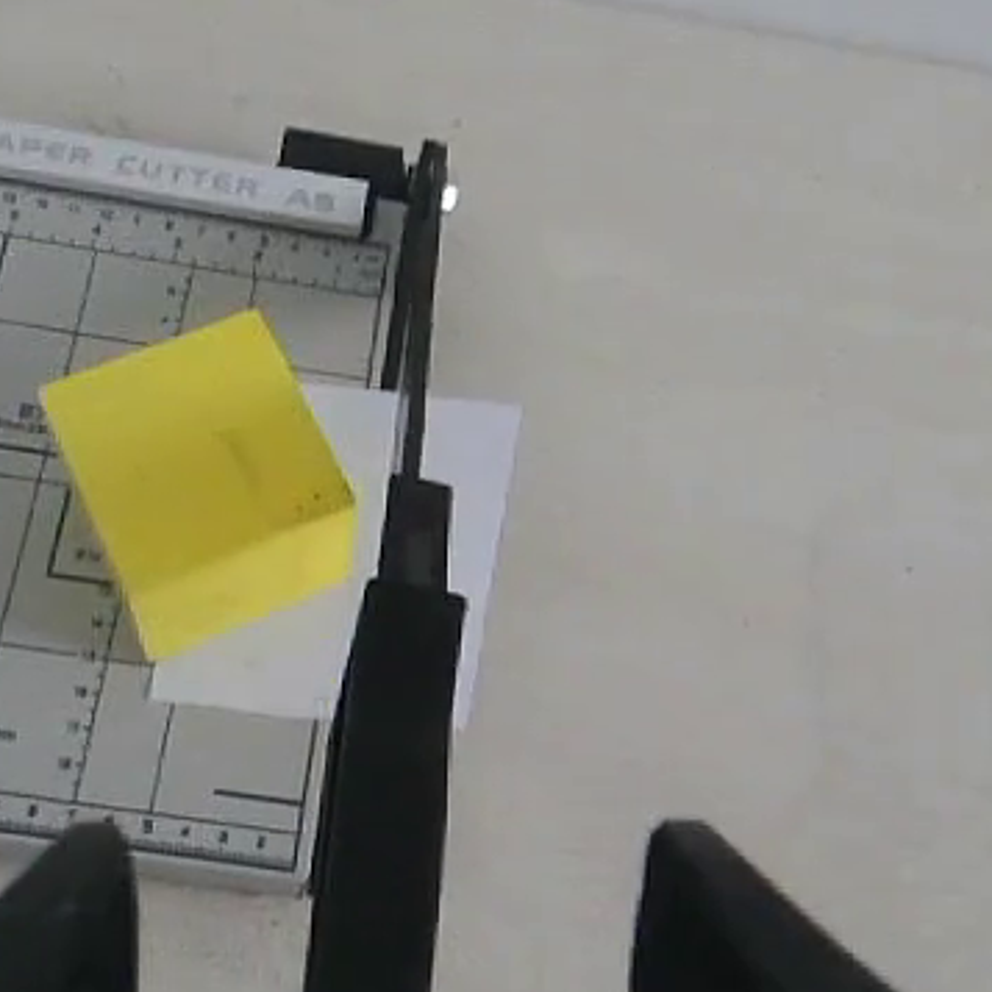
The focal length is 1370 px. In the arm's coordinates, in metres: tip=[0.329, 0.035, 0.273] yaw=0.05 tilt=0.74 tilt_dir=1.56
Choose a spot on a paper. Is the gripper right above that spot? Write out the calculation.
Paper: pixel (276, 665)
Spot straight below the gripper: (343, 990)
Offset right in the image ~ -0.014 m
Offset up in the image ~ 0.097 m
Image right, in the arm's axes = (cos(yaw), sin(yaw)) = (cos(0.05), sin(0.05)) = (0.999, 0.050)
Image up, in the arm's axes = (-sin(yaw), cos(yaw)) = (-0.050, 0.999)
Move = offset right * image right + offset up * image up = -0.014 * (0.999, 0.050) + 0.097 * (-0.050, 0.999) = (-0.019, 0.096) m
Target = tip + move = (0.329, 0.035) + (-0.019, 0.096) = (0.310, 0.131) m
Distance to move = sqrt((-0.019)**2 + 0.096**2) = 0.098 m
Lined up (within 0.02 m)? 0.098 >= 0.02, so no
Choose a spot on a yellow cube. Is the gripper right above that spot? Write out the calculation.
Yellow cube: pixel (215, 487)
Spot straight below the gripper: (343, 990)
Offset right in the image ~ -0.031 m
Offset up in the image ~ 0.125 m
Image right, in the arm's axes = (cos(yaw), sin(yaw)) = (cos(0.05), sin(0.05)) = (0.999, 0.050)
Image up, in the arm's axes = (-sin(yaw), cos(yaw)) = (-0.050, 0.999)
Move = offset right * image right + offset up * image up = -0.031 * (0.999, 0.050) + 0.125 * (-0.050, 0.999) = (-0.037, 0.123) m
Target = tip + move = (0.329, 0.035) + (-0.037, 0.123) = (0.292, 0.158) m
Distance to move = sqrt((-0.037)**2 + 0.123**2) = 0.128 m
Lined up (within 0.02 m)? 0.128 >= 0.02, so no
